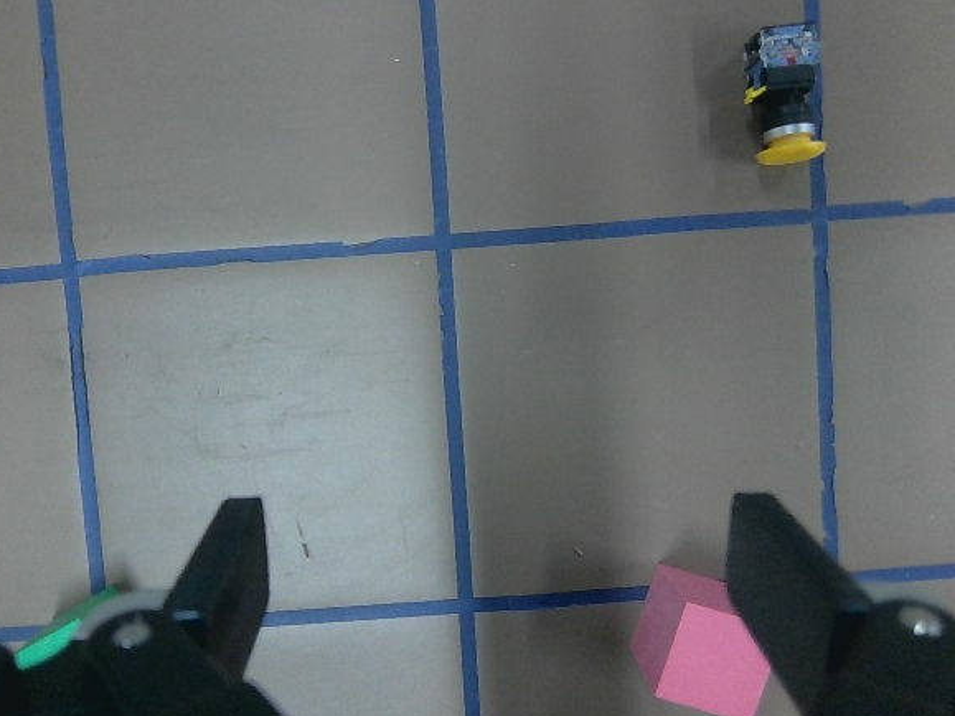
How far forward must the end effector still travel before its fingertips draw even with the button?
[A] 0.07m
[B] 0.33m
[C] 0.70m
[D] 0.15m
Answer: [B] 0.33m
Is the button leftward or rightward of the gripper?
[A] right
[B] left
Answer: [A] right
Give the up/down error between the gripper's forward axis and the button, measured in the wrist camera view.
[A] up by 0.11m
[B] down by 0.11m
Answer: [A] up by 0.11m
